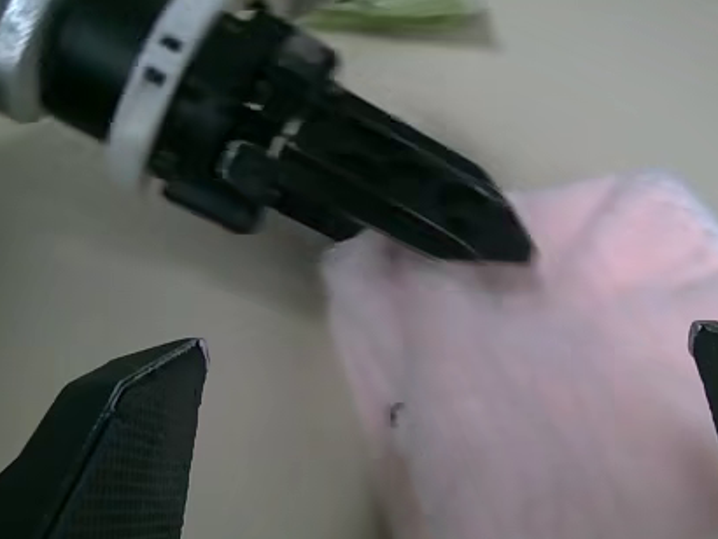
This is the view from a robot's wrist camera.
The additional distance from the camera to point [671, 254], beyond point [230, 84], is 48 mm.
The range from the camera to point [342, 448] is 187 mm.
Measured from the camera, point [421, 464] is 182 mm away.
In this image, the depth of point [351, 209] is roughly 210 mm.
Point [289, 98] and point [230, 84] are 17 mm apart.
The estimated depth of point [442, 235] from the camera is 215 mm.
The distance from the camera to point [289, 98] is 198 mm.
